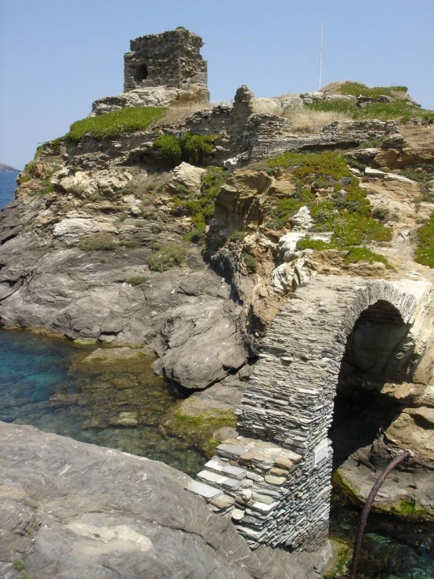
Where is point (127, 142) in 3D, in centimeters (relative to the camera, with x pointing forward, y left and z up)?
(3466, 561, 921)

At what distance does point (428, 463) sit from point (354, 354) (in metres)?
3.51

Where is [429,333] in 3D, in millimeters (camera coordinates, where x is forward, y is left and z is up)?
(15367, -5899, -1217)

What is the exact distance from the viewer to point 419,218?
65.4 feet

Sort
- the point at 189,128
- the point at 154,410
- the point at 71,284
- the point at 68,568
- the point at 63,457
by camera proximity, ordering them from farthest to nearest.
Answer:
the point at 189,128, the point at 71,284, the point at 154,410, the point at 63,457, the point at 68,568

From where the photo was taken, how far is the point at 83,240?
98.2 ft

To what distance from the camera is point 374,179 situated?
22.2 metres

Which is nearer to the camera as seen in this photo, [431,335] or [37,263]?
[431,335]

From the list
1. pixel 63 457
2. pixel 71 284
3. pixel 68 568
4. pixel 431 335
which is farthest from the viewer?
pixel 71 284

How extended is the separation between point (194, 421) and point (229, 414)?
1.17m

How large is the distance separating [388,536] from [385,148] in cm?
1585

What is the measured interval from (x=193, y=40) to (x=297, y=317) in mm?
30437

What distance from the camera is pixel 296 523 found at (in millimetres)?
10680

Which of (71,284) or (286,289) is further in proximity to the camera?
(71,284)

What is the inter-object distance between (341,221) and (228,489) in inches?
475

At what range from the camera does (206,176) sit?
31.5 metres

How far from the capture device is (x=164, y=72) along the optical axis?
37.8 metres

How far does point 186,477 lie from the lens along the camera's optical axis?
1020 cm

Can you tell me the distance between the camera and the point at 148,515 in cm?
807

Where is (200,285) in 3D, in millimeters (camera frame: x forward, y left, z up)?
(25578, 741, 181)

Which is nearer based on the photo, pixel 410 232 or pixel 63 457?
pixel 63 457

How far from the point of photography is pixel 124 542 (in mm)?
7285

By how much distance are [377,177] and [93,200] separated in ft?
54.1
